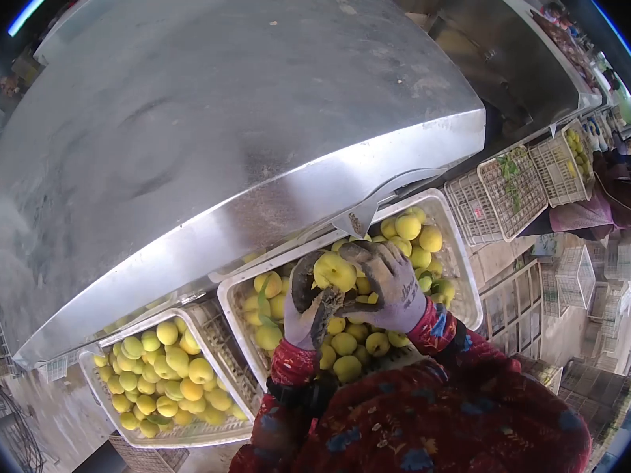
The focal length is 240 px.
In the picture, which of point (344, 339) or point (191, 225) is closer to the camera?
point (191, 225)

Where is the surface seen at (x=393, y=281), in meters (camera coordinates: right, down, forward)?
(0.092, 0.053, 0.273)

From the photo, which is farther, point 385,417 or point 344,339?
point 344,339

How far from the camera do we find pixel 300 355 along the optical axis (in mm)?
298

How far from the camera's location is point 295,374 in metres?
0.30

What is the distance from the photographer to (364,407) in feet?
0.94

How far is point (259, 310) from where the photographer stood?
0.47 m

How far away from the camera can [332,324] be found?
559 mm

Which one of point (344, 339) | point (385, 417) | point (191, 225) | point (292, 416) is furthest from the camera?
point (344, 339)

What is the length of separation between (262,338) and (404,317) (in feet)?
1.03

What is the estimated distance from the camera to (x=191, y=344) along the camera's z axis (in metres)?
0.46

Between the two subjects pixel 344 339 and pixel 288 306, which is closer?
pixel 288 306

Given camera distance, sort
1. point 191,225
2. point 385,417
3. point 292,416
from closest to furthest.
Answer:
point 191,225 → point 385,417 → point 292,416

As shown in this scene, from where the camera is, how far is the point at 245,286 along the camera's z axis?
0.60m

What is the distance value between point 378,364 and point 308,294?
34.1 cm

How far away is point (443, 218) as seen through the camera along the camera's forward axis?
513 mm

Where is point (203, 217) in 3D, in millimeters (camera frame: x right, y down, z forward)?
(-76, -13, 152)

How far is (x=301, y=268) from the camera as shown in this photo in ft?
1.08

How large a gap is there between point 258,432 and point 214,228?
0.34 metres

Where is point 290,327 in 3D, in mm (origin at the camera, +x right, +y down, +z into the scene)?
(-34, 121, 307)

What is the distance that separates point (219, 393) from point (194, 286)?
0.29 meters

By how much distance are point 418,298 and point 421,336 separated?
0.06 metres

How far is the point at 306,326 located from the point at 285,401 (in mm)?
132
